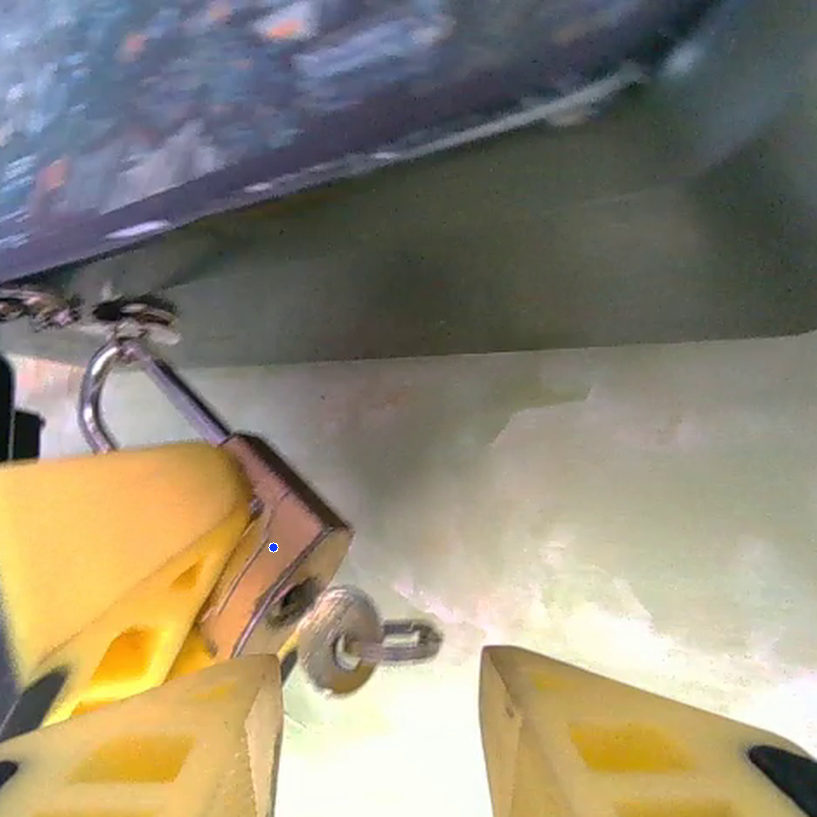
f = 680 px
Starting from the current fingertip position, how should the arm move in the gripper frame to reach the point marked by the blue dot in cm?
left: 1.6 centimetres; up: 1.3 centimetres; forward: 1.4 centimetres

